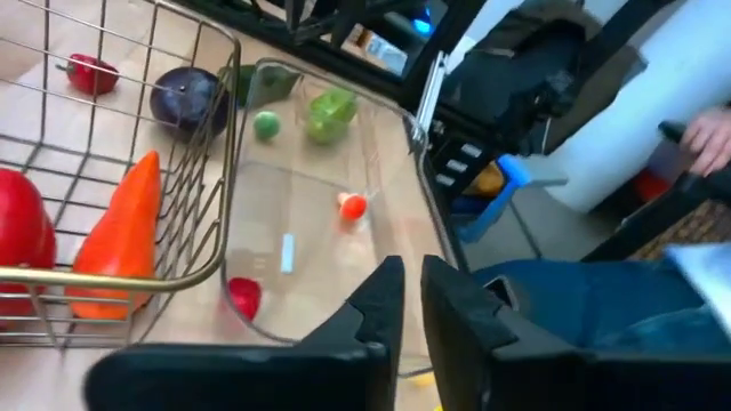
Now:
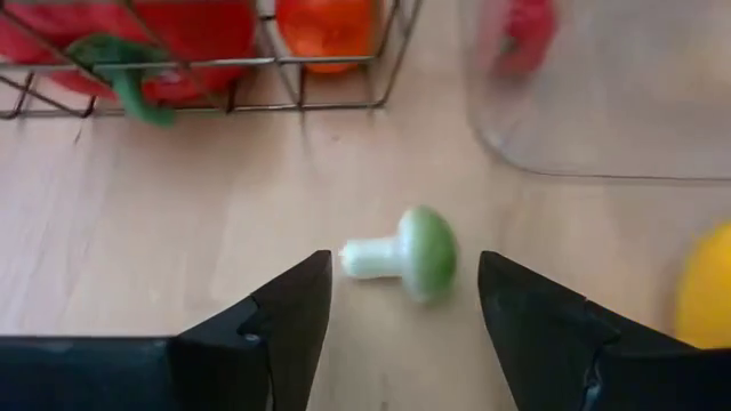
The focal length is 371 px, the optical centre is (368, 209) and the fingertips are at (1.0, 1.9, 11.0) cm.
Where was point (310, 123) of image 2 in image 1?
[69, 361]
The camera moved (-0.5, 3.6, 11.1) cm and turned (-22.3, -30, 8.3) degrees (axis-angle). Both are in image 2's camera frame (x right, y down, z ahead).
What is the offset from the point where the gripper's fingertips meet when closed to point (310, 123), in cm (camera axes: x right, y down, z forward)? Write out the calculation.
In image 1: (69, 361)
Lens distortion: small
Corrected for the turn = (69, 361) rotated by (22.3, 30, -8.3) degrees = (330, 211)
Shift in y = 211 - 123 = 88 px
Pixels from centre = 211 - 209 = 2 px
Depth = (focal length * move down - pixels from centre * move ahead) / shift = (371 * 3.6 - 2 * 11.1) / 88 = (1335.6 - 22.2) / 88 = 1313.4 / 88 = 14.9 cm
Right of the camera = (x - centre x) * depth / focal length = (310 - 368) * 14.9 / 371 = -2.3 cm
Down from the camera = (y - centre y) * depth / focal length = (123 - 209) * 14.9 / 371 = -3.5 cm
From the fingertips = (right, down, depth) - fingertips = (-2.3, -3.5, 14.9) - (1.0, 1.9, 11.0) = (-3.3, -5.4, 3.9) cm
Is that point where the fingertips would close? no
